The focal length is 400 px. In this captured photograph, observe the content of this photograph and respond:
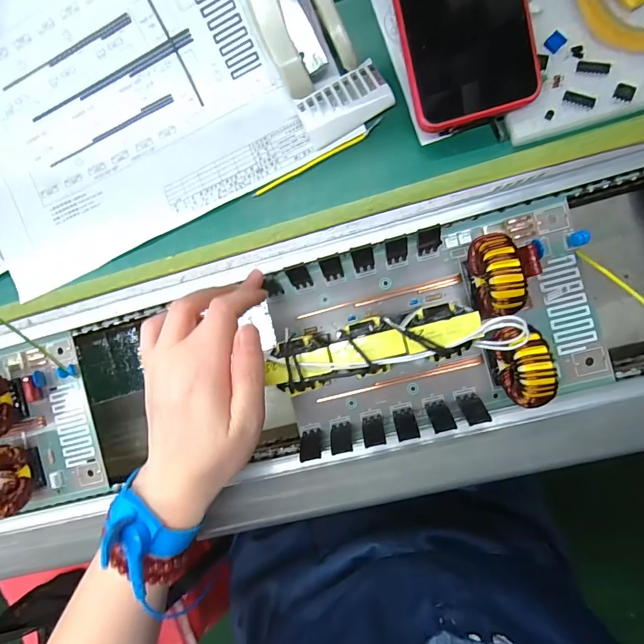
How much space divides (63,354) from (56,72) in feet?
0.694

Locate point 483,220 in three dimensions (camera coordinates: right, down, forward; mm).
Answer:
(116, -73, 283)

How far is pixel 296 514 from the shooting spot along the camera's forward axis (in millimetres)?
285

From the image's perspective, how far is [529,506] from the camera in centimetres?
41.1

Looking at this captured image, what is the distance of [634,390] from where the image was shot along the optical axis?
0.858 ft

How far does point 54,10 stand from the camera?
0.274 m

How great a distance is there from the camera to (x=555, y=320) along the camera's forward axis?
0.277 m

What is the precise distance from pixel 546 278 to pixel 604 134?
98mm

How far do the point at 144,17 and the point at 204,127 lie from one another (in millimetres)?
77

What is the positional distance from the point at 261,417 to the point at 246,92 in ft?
0.771

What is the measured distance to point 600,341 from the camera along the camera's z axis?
0.273m

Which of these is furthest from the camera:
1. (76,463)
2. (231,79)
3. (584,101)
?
(76,463)

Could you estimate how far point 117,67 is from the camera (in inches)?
11.40

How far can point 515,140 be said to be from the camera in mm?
262

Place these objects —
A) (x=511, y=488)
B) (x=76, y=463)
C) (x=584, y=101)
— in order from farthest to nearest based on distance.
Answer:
(x=511, y=488) > (x=76, y=463) > (x=584, y=101)

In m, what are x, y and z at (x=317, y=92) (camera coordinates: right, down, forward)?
(-0.003, -0.157, 0.271)

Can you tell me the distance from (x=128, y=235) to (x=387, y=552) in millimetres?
323

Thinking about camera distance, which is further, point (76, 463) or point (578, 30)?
point (76, 463)

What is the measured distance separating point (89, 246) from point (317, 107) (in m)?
0.201

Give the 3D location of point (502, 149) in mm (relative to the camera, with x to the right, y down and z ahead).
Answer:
(122, -117, 267)

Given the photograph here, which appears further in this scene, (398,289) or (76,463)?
(76,463)

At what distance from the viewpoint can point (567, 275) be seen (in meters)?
0.275
